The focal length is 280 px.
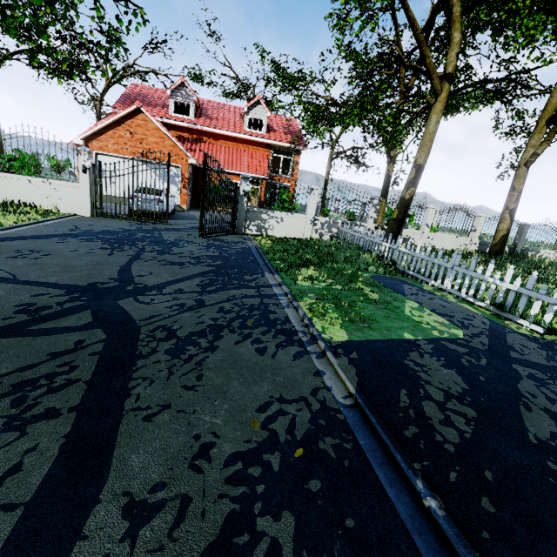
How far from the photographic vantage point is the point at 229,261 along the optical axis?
7.70 metres

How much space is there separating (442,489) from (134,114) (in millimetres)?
21345

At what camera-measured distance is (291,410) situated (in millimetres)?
2660

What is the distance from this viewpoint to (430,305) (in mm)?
6121

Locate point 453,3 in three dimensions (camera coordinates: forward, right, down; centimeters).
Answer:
(1120, 705, -1107)

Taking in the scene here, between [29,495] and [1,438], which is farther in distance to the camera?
[1,438]

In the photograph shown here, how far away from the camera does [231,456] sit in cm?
210

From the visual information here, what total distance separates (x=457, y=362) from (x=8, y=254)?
8296 millimetres

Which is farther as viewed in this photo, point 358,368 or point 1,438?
point 358,368

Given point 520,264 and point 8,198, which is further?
point 520,264

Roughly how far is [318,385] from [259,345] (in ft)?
3.12

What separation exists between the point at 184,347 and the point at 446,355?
362cm

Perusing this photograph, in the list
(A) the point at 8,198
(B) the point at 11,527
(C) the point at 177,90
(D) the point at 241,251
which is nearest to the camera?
(B) the point at 11,527

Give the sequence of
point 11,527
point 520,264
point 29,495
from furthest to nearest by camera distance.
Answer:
1. point 520,264
2. point 29,495
3. point 11,527

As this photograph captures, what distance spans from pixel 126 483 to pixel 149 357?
4.74 ft

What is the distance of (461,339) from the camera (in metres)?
4.57

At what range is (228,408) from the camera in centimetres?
255

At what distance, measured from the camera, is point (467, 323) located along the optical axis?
5340mm

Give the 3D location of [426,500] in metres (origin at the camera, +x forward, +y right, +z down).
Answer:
(1.96, 1.05, 1.57)

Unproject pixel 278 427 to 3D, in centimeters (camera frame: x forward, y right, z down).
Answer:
(243, 0, 130)

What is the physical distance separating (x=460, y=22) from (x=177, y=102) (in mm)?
19441

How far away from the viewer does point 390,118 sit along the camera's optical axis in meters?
16.0

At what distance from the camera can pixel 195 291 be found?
5.21m
